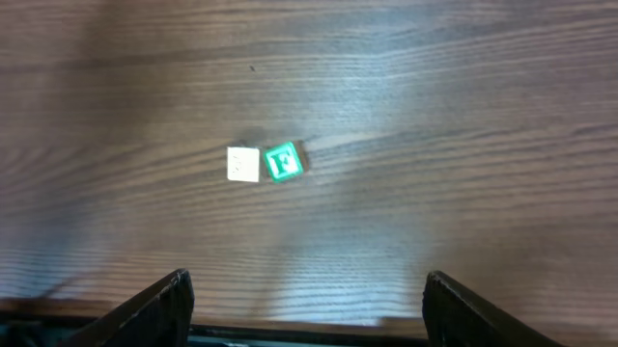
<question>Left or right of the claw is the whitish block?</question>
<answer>left</answer>
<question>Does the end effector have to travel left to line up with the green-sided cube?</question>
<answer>Yes</answer>
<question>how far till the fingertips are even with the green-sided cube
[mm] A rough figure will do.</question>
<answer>187</answer>
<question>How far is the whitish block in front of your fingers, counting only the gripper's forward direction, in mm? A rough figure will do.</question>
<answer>192</answer>
